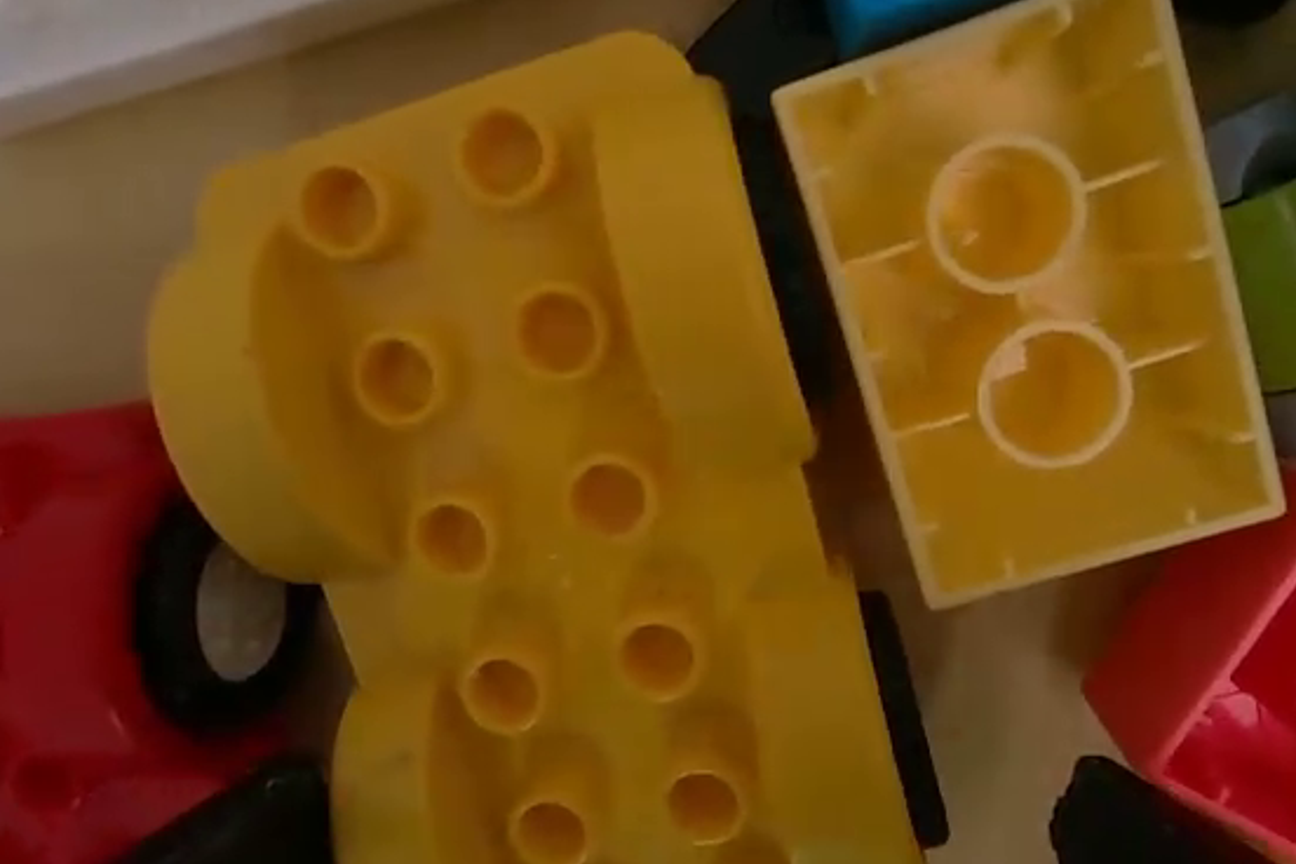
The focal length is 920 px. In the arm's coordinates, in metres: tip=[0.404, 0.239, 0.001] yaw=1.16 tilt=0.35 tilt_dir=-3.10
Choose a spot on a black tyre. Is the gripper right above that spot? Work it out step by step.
Black tyre: at (219, 618)
Where the gripper would land: (691, 806)
Offset right in the image: about -0.054 m
Offset up in the image: about 0.018 m
Image right, in the arm's axes = (cos(yaw), sin(yaw)) = (cos(1.16), sin(1.16)) = (0.399, 0.917)
Image up, in the arm's axes = (-sin(yaw), cos(yaw)) = (-0.917, 0.399)
Move = offset right * image right + offset up * image up = -0.054 * (0.399, 0.917) + 0.018 * (-0.917, 0.399) = (-0.038, -0.042) m
Goal = tip + move = (0.404, 0.239) + (-0.038, -0.042) = (0.366, 0.197) m
Length of the move = sqrt((-0.038)^2 + (-0.042)^2) = 0.057 m
Lined up (within 0.02 m)? 0.057 >= 0.02, so no
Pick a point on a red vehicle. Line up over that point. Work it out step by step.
Red vehicle: at (22, 698)
Where the gripper would land: (691, 806)
Offset right in the image: about -0.068 m
Offset up in the image: about 0.013 m
Image right, in the arm's axes = (cos(yaw), sin(yaw)) = (cos(1.16), sin(1.16)) = (0.399, 0.917)
Image up, in the arm's axes = (-sin(yaw), cos(yaw)) = (-0.917, 0.399)
Move = offset right * image right + offset up * image up = -0.068 * (0.399, 0.917) + 0.013 * (-0.917, 0.399) = (-0.039, -0.057) m
Goal = tip + move = (0.404, 0.239) + (-0.039, -0.057) = (0.365, 0.182) m
Length of the move = sqrt((-0.039)^2 + (-0.057)^2) = 0.069 m
Already lined up (within 0.02 m)? 0.069 >= 0.02, so no
